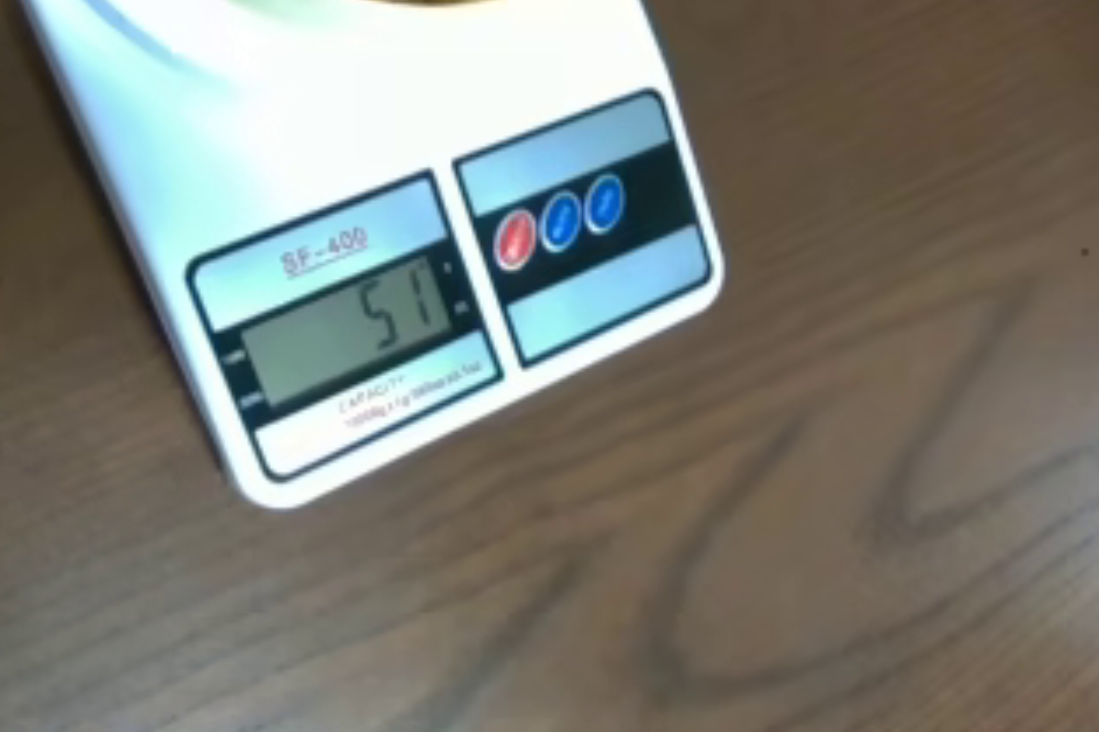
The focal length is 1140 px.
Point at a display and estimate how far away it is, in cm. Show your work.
Location: (383, 313)
Edges: (256, 368), (440, 290)
Apparent size = sqrt((440 - 256)^2 + (368 - 290)^2) = 200 px
Physical size ≈ 5.0 cm
Distance = focal length * physical size / apparent size = 1140 * 5.0 / 200 = 28.5 cm
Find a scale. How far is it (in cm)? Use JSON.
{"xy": [407, 194], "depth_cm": 27.6}
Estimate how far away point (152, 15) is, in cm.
24.2
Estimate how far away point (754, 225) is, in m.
0.342
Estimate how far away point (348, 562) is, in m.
0.288
